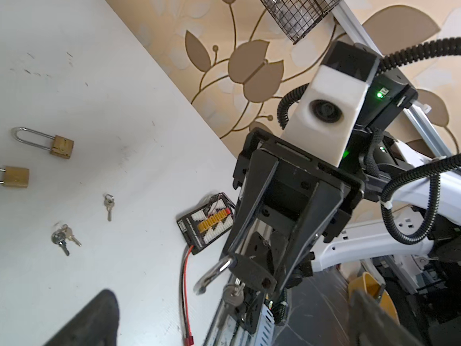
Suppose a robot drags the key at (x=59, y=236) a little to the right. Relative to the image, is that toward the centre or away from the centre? Toward the centre
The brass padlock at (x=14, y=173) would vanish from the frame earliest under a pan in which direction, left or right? Right
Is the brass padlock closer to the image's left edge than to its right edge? Yes
